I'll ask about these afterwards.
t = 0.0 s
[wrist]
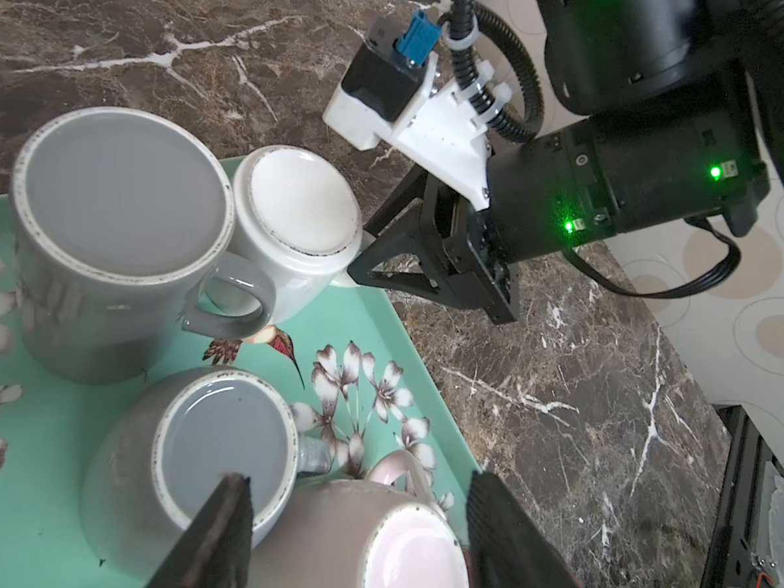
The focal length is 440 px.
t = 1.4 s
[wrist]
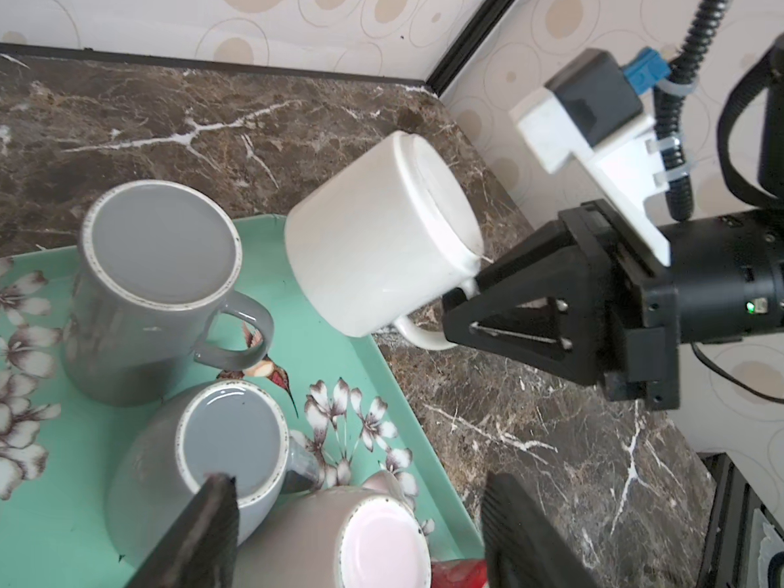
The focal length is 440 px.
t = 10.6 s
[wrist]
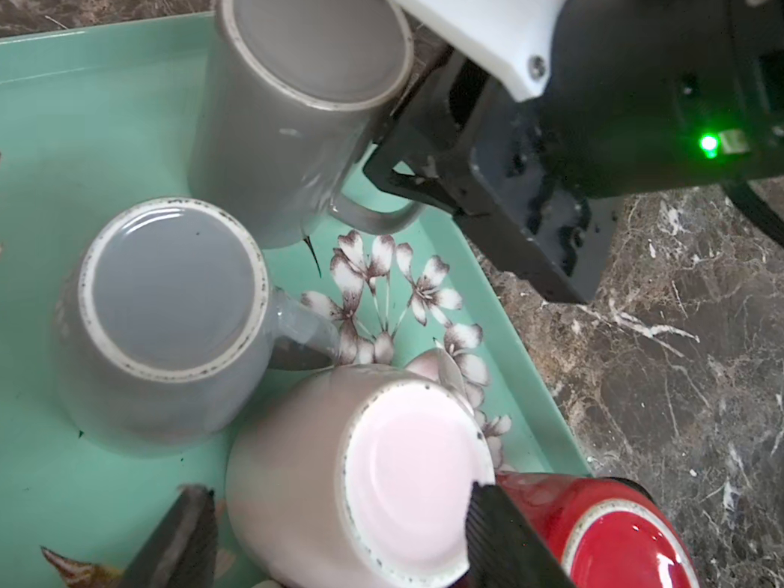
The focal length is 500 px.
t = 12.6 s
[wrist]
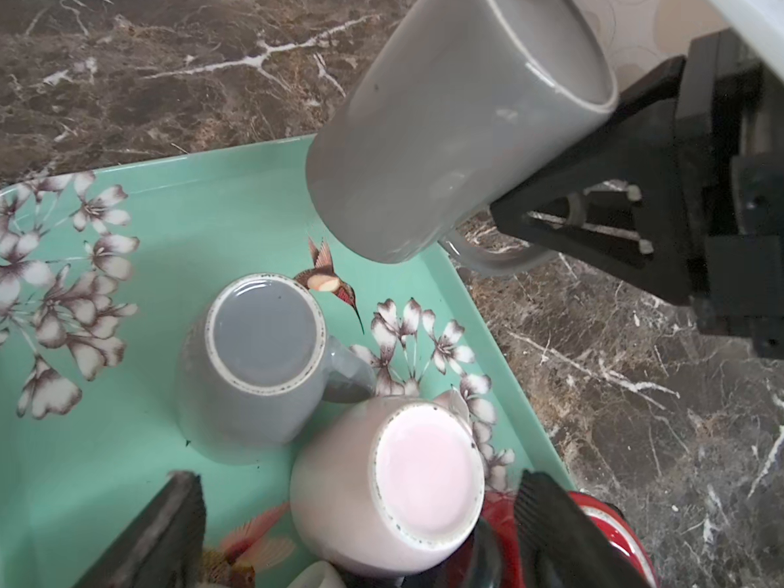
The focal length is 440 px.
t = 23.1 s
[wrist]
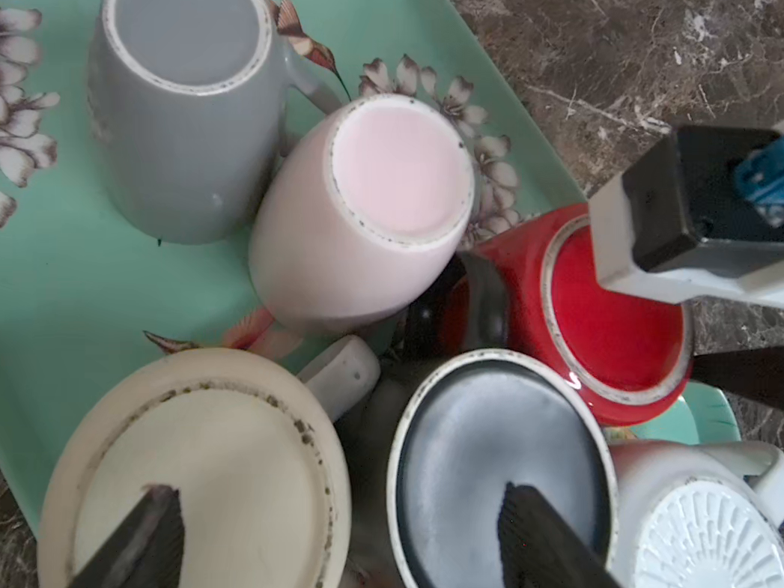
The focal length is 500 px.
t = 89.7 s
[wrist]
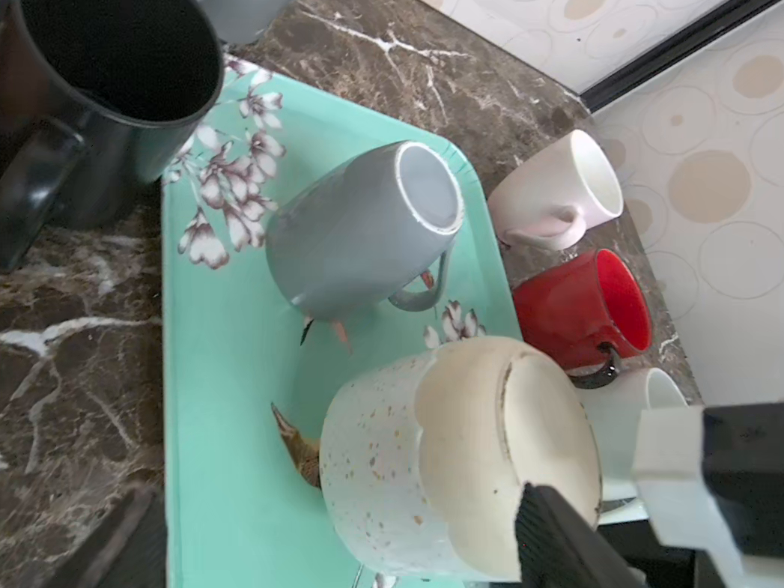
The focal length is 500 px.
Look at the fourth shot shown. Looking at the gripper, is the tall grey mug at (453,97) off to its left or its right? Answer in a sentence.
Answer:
I'd say right.
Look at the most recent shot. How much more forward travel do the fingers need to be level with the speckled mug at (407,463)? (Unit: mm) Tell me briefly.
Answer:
Roughly 74 millimetres ahead of the tips.
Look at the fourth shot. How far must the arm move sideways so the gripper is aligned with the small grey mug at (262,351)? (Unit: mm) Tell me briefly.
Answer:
Best guess: 42 millimetres left.
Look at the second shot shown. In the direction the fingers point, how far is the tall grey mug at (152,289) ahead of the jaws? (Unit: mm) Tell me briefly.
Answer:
112 millimetres more.
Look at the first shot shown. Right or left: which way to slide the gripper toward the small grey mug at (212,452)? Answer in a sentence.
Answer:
Pretty sure it's left.
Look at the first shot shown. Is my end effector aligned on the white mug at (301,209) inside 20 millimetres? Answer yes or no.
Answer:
no
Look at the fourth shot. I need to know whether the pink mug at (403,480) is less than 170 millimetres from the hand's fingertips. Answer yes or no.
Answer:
yes
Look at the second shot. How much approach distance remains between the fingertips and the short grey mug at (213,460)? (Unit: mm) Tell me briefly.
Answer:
Around 69 millimetres forward.
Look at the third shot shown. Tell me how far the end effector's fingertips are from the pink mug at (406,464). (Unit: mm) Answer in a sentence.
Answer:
I'd put it at 57 millimetres.
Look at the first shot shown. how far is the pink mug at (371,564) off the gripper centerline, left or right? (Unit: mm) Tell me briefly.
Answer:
Roughly 4 millimetres right for the pink mug at (371,564).
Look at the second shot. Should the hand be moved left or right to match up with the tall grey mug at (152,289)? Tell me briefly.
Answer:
Left, no doubt.
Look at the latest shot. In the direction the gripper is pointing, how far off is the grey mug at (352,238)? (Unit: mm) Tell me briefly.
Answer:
169 millimetres or so.
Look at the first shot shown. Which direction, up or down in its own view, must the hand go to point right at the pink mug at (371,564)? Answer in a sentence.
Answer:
Move the hand down.
